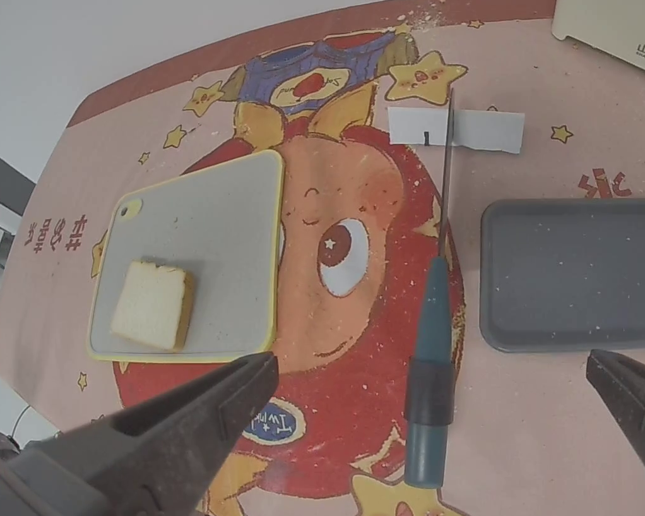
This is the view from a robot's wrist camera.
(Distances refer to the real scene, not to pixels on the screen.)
The direct distance between the spot at pixel column 301, row 258 and the spot at pixel column 550, row 432 works out to 0.216 meters.
Between the spot at pixel column 472, row 159 and the spot at pixel column 550, row 432, the one closer to the camera is the spot at pixel column 550, row 432.
Looking through the camera, the spot at pixel column 410, row 59 is about 0.306 meters away.
Of the pair the spot at pixel column 416, row 19 and the spot at pixel column 358, row 417, the one farther out is the spot at pixel column 416, row 19.
The depth at the spot at pixel column 554, row 67 is 0.229 meters.
The spot at pixel column 301, row 258 is at a depth of 0.272 meters.
